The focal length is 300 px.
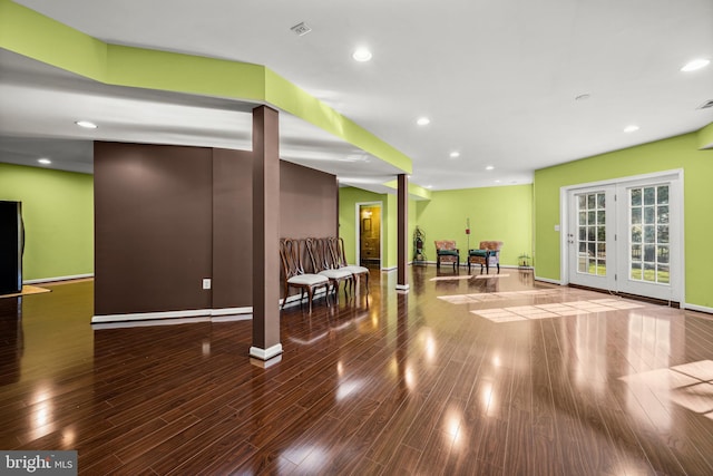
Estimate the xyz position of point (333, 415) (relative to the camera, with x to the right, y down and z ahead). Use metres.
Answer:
(-0.15, 1.17, 2.00)

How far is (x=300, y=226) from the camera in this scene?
5469 millimetres

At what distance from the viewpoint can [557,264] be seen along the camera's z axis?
22.2ft

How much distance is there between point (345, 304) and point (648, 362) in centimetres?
365

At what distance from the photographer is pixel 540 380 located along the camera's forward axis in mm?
2445

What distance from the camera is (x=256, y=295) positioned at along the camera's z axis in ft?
9.62

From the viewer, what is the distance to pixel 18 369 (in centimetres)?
267

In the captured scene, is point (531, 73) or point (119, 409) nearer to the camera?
point (119, 409)

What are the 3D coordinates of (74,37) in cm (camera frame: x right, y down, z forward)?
(-210, -149, 225)

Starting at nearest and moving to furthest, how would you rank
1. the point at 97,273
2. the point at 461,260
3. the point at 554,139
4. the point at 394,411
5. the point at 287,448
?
the point at 287,448 < the point at 394,411 < the point at 97,273 < the point at 554,139 < the point at 461,260

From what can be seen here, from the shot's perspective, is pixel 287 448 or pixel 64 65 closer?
pixel 287 448

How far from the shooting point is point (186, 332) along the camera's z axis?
3.70 meters

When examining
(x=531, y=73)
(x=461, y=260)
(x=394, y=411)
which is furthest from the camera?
(x=461, y=260)

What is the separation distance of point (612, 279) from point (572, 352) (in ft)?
12.9

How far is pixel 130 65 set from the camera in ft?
8.18

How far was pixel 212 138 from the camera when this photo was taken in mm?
3922

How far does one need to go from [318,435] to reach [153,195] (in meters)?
3.92

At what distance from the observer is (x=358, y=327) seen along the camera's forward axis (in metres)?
3.85

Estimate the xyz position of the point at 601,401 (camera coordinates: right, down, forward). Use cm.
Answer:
(173, 116, 213)

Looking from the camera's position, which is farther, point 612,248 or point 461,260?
point 461,260

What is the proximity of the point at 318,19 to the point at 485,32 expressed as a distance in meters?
1.28

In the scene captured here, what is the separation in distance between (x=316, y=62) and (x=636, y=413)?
11.8 ft

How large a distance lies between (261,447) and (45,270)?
786 cm
